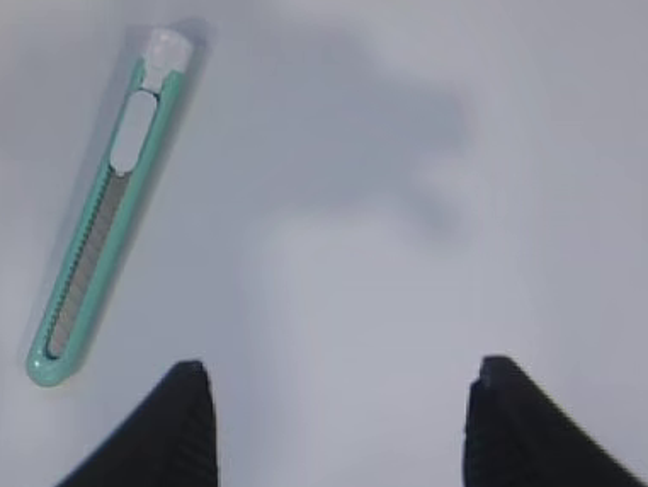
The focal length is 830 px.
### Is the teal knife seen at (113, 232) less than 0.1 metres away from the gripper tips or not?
no

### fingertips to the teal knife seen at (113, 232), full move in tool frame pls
0.074 metres to the left; 0.052 metres down; 0.158 metres forward

